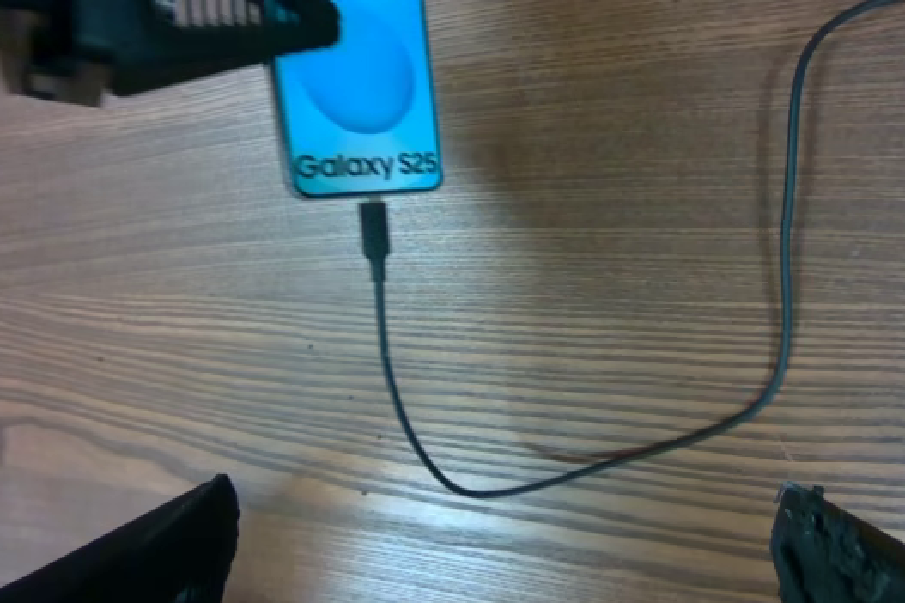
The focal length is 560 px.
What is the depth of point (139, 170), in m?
0.398
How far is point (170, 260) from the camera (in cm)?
39.5
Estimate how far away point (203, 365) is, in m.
0.392
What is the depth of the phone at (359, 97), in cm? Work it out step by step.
Physical span ≈ 6.3 cm
Edge pixels: (277, 106), (433, 90)
Span in the image = sqrt((433 - 277)^2 + (106 - 90)^2) = 157 px
Depth = focal length * physical span / span in the image = 560 * 6.3 / 157 = 22.5 cm
